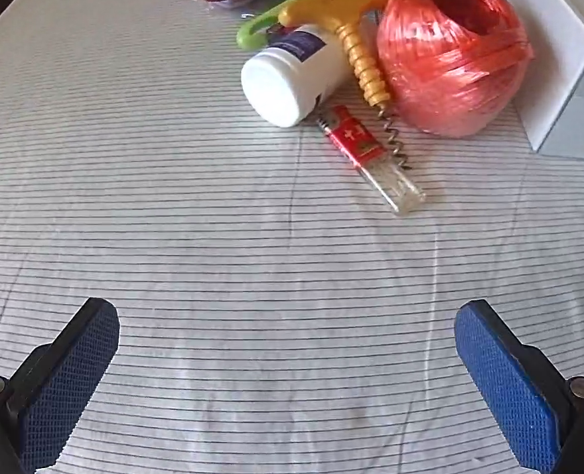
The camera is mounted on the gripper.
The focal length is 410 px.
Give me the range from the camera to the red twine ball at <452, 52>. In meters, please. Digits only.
0.183
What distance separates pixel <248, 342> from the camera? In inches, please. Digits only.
7.5
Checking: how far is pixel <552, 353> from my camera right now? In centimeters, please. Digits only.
18.6
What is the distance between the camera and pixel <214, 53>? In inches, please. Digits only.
11.2
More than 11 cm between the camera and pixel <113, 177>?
Yes
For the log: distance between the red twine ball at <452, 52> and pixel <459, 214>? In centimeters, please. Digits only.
9.3
